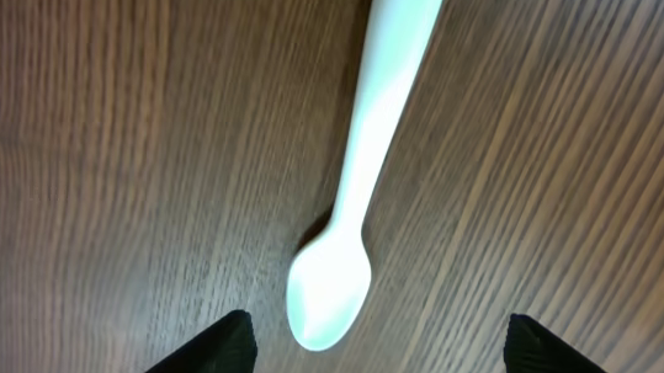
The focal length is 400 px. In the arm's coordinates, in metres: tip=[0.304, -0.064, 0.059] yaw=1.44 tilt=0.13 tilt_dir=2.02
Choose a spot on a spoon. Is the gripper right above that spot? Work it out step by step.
Spoon: pixel (329, 276)
Going straight down, the gripper lands at: (363, 222)
Offset right in the image ≈ -0.014 m
Offset up in the image ≈ -0.025 m
Image right, in the arm's axes = (cos(yaw), sin(yaw)) = (cos(1.44), sin(1.44)) = (0.130, 0.991)
Image up, in the arm's axes = (-sin(yaw), cos(yaw)) = (-0.991, 0.130)
Move = offset right × image right + offset up × image up = -0.014 × (0.130, 0.991) + (-0.025) × (-0.991, 0.130) = (0.023, -0.017) m
Target = tip + move = (0.304, -0.064) + (0.023, -0.017) = (0.327, -0.081) m
Distance to move = √(0.023² + (-0.017)²) = 0.029 m
Lined up (within 0.02 m)? 0.029 ≥ 0.02, so no
